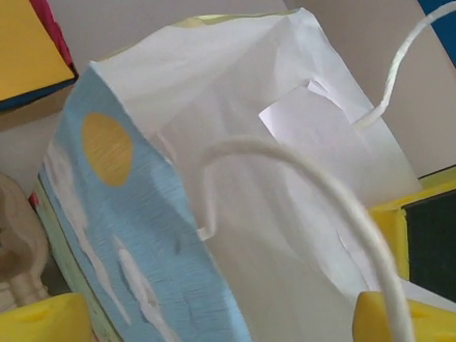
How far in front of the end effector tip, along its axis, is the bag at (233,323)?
about 3.1 cm
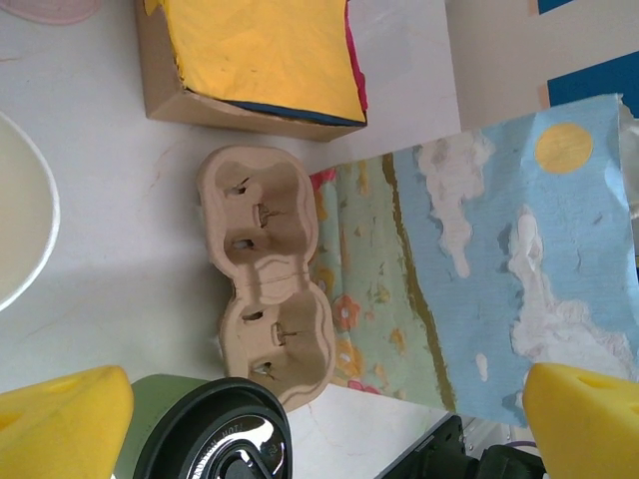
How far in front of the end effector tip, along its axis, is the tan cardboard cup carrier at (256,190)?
about 26.8 cm
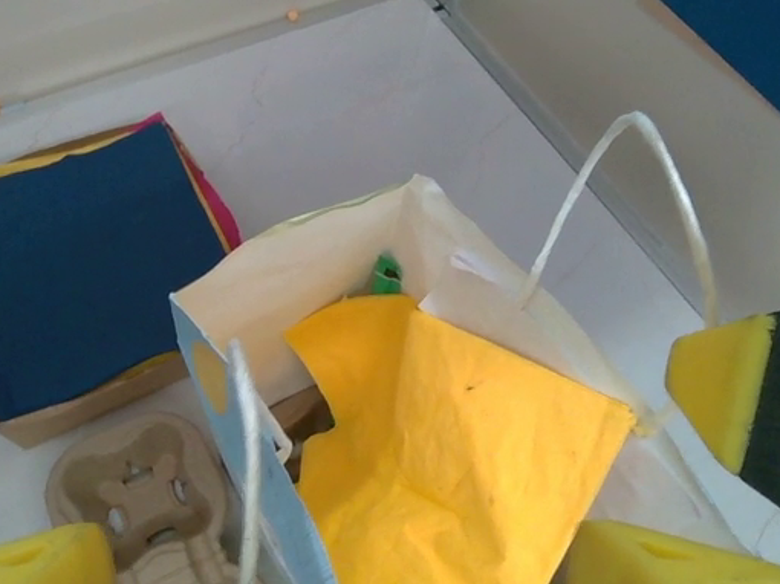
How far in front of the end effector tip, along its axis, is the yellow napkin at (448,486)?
about 13.4 cm
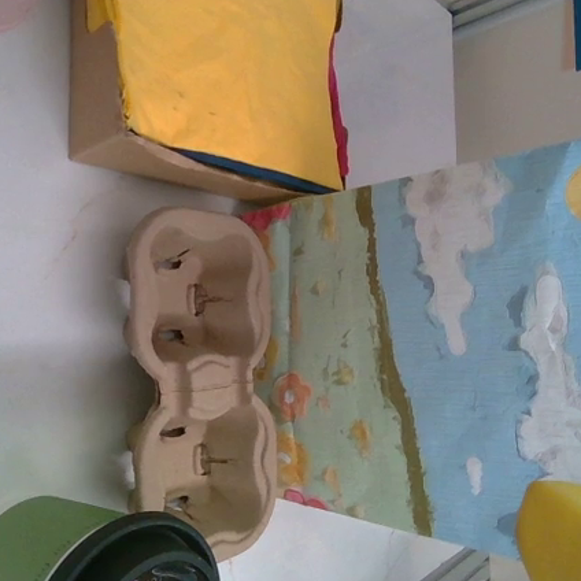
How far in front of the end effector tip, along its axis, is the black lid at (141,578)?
about 6.7 cm
